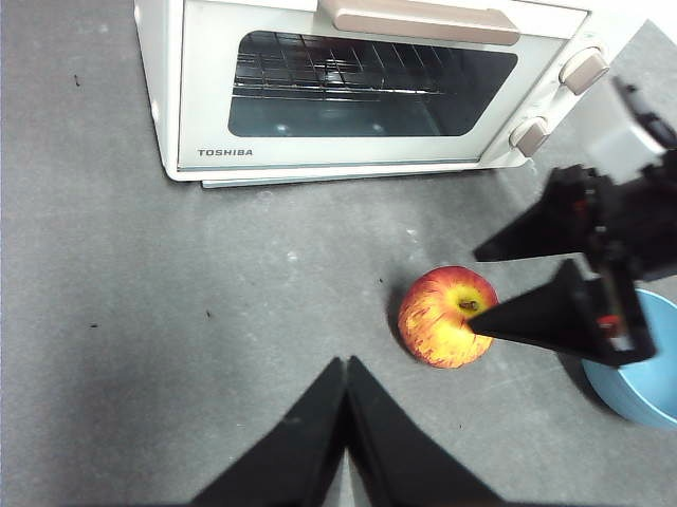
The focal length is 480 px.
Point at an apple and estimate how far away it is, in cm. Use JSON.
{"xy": [450, 295], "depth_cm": 35.0}
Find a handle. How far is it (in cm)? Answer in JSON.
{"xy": [407, 18], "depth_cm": 28.0}
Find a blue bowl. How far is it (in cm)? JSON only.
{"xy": [619, 386], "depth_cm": 37.3}
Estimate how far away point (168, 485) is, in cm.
28.6
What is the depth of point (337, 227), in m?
0.434
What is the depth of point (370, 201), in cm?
46.5
